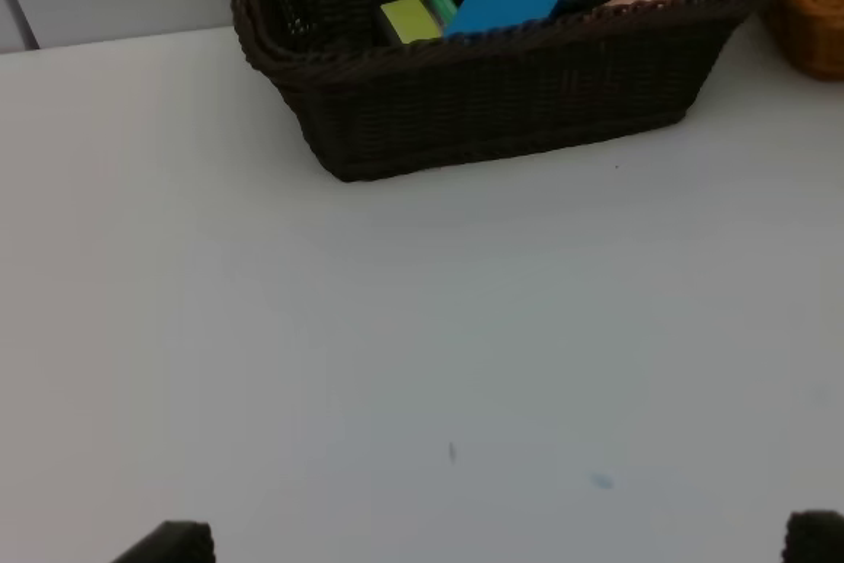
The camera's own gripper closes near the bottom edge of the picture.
how much sideways and how much vertical for the gripper to target the brown basket @ (x=585, y=77)
(Unit: cm) right 6.2 and up 1.2
Give the along-axis distance from the fingertip plane to the brown basket @ (x=585, y=77). (Unit: cm) 40.6
